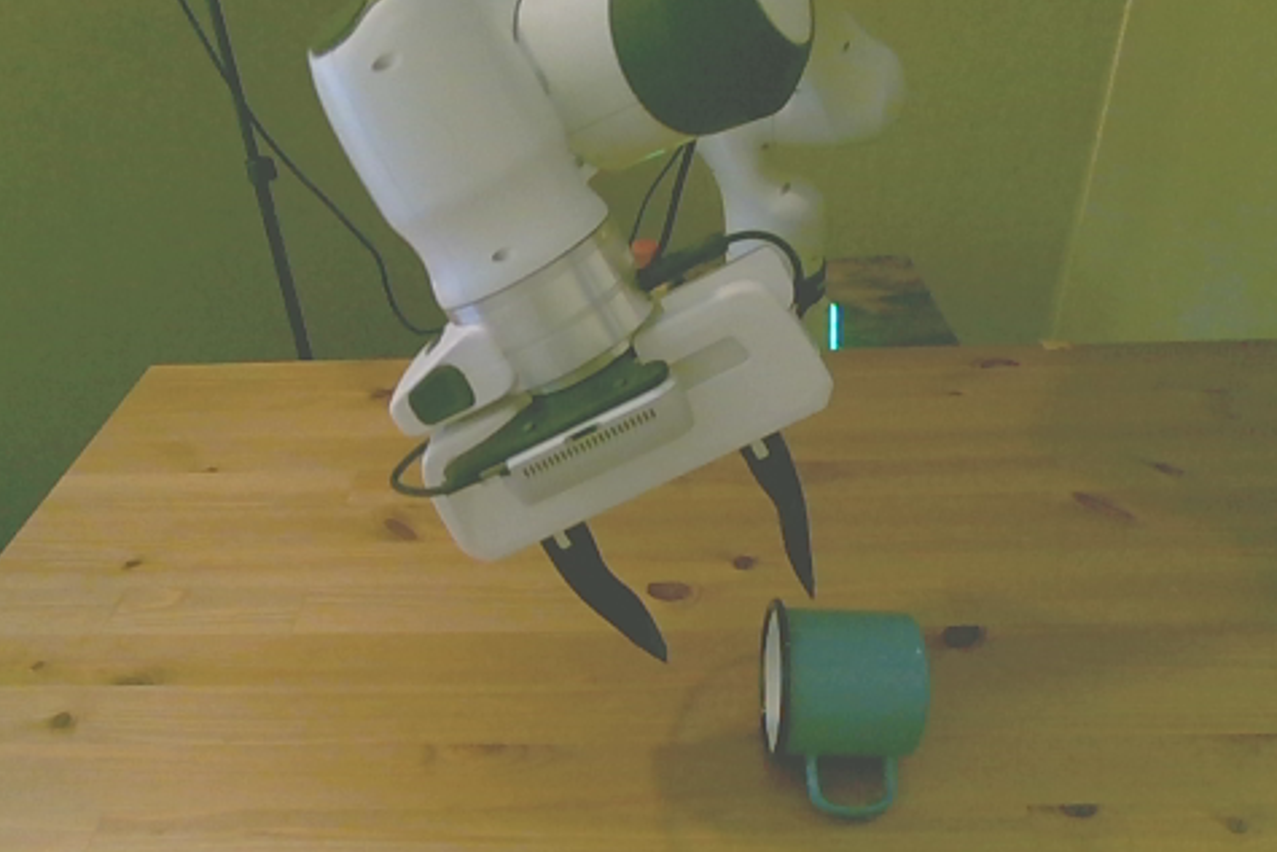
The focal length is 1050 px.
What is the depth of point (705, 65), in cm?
42.3
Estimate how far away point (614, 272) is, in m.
0.45
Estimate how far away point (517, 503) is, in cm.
51.1
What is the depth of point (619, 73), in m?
0.44
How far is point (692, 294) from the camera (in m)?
0.47
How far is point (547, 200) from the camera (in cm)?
43.6
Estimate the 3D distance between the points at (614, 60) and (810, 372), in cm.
16.1
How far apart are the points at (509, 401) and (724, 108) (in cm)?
15.9
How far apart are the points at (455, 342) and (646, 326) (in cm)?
8.6
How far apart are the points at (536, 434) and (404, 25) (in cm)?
18.9
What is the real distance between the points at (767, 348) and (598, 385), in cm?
7.8
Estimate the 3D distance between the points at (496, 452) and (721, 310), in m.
0.13
